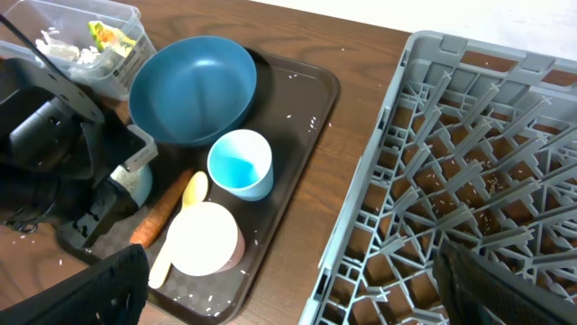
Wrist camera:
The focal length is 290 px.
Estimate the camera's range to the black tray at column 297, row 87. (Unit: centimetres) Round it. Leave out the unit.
48
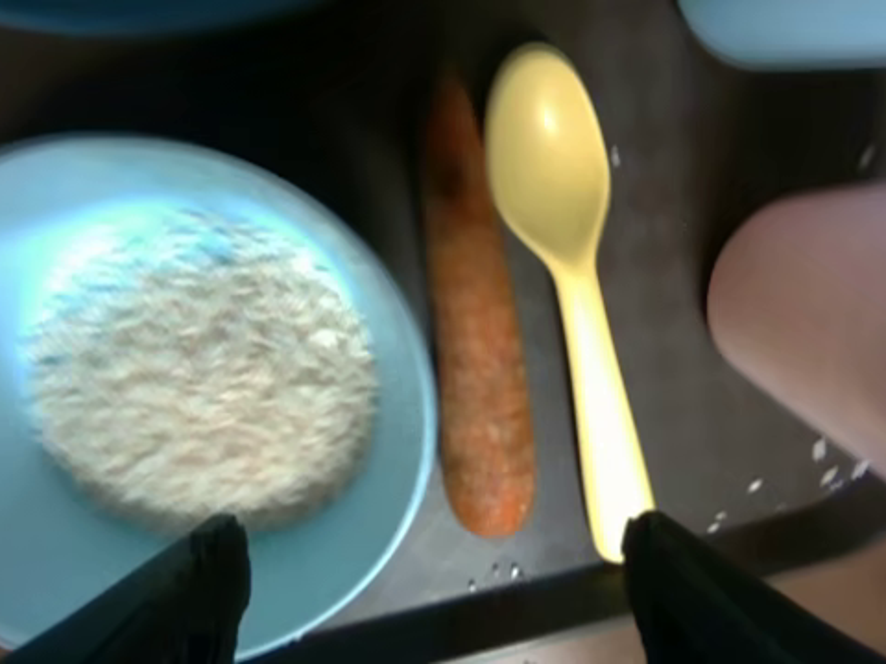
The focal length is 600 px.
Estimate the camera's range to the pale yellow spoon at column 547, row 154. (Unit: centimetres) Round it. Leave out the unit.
16
